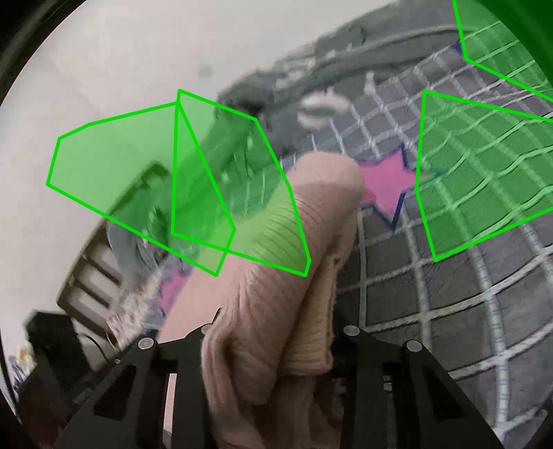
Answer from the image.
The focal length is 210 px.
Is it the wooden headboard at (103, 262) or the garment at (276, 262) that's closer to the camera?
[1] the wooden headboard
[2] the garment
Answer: 2
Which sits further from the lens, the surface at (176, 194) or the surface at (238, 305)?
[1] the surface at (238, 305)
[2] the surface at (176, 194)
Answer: 2
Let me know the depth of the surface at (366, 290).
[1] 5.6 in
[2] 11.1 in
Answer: 1
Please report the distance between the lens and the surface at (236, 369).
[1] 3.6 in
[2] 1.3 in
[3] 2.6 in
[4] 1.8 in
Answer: 3
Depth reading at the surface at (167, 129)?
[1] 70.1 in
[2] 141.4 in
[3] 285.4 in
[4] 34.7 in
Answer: 4
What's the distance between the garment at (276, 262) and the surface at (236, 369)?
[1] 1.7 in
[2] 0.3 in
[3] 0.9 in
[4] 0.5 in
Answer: 1
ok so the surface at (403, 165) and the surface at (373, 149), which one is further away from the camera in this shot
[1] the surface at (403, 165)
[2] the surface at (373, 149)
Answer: 2
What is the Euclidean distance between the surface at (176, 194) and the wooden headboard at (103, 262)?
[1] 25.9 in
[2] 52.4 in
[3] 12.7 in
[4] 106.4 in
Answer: 1
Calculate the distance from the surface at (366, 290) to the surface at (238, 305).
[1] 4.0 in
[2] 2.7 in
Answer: 1
